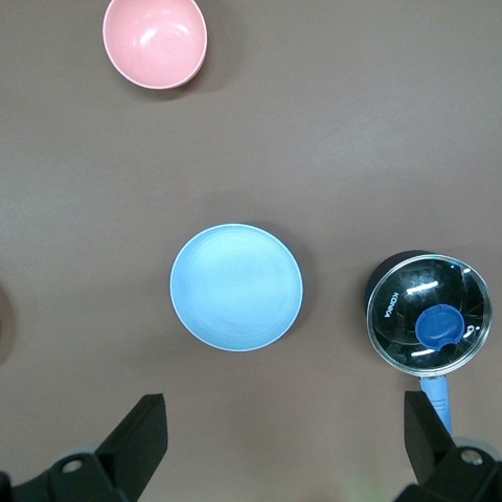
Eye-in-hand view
Sliding the blue plate at pixel (236, 281) over to the pink plate at pixel (155, 39) would move it in the image in this vertical direction: up.
For the pink plate at pixel (155, 39) to get to the blue plate at pixel (236, 281), it must be dragged across the image to the right.
